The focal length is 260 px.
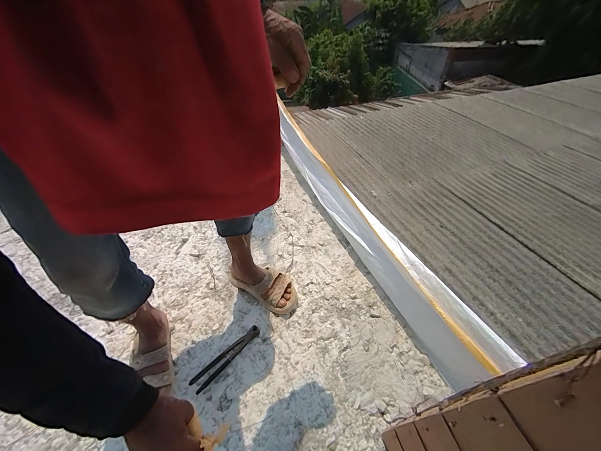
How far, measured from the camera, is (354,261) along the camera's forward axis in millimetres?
975

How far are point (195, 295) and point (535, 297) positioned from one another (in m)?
1.874

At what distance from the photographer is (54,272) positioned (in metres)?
0.398

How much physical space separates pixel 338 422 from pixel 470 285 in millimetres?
1323

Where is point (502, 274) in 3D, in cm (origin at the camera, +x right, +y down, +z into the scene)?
(128.5, 31.2, 163.0)

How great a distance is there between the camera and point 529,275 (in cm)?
164.0

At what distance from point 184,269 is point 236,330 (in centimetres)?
32.1

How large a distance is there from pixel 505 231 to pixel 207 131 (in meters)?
2.351

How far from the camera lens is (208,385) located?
69.2cm

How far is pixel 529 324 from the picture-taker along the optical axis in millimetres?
1375

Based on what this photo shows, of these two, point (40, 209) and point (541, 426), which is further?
point (40, 209)

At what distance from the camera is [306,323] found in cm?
80.9

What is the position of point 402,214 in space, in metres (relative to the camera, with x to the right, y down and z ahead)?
(0.790, -0.087, 1.989)

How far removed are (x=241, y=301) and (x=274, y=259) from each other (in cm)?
19.8

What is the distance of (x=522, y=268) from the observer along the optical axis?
166.8cm

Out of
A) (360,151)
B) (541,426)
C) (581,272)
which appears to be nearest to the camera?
(541,426)

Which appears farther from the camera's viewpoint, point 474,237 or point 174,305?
point 474,237

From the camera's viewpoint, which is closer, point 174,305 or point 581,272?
point 174,305

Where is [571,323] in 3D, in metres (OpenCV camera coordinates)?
(1.496, 0.539, 1.412)

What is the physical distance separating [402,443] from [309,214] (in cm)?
81.2

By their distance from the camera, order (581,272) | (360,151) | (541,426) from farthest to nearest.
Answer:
1. (360,151)
2. (581,272)
3. (541,426)

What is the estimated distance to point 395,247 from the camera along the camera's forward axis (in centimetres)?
82.3

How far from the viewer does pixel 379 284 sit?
2.930 ft
